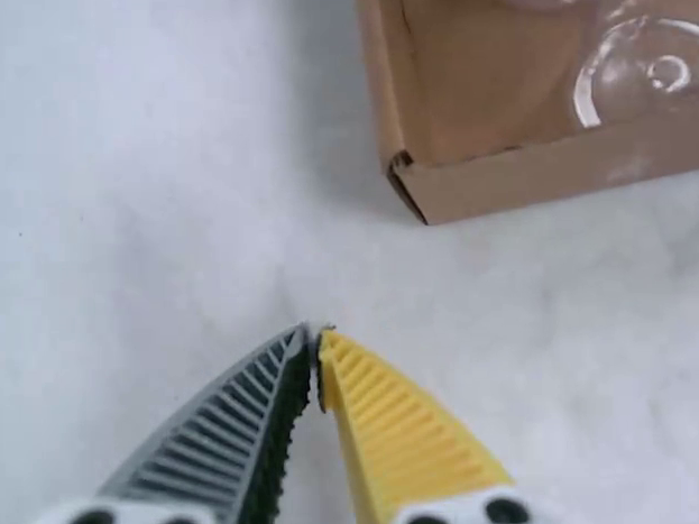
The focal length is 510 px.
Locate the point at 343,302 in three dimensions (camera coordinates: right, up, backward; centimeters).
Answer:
(-0.2, -1.2, -14.5)

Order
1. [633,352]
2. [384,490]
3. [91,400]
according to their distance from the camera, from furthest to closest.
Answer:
[91,400]
[633,352]
[384,490]

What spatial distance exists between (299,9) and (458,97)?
62mm

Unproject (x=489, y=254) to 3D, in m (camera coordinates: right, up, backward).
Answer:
(0.038, 0.002, -0.136)

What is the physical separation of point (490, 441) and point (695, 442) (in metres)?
0.045

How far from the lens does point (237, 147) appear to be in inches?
6.43

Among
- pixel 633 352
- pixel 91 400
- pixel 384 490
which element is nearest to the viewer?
pixel 384 490

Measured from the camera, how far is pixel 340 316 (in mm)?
144

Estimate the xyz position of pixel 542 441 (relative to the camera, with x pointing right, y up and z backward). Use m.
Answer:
(0.047, -0.044, -0.125)

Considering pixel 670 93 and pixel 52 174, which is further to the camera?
pixel 52 174

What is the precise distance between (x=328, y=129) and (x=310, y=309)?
0.055 m

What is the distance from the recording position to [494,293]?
13.4 cm

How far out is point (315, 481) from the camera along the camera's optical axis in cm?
13.8

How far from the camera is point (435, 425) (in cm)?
9.8

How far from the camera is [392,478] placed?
0.086 meters

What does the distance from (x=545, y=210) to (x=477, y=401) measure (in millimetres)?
53

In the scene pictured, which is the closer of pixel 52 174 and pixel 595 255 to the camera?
pixel 595 255

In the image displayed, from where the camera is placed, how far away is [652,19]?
0.133 meters

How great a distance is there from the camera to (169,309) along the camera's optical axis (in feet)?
0.527

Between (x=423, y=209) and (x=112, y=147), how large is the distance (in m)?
0.118

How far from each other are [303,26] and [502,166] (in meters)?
0.097

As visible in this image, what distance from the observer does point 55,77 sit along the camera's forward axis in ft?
0.625

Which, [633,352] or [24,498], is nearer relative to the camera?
[633,352]
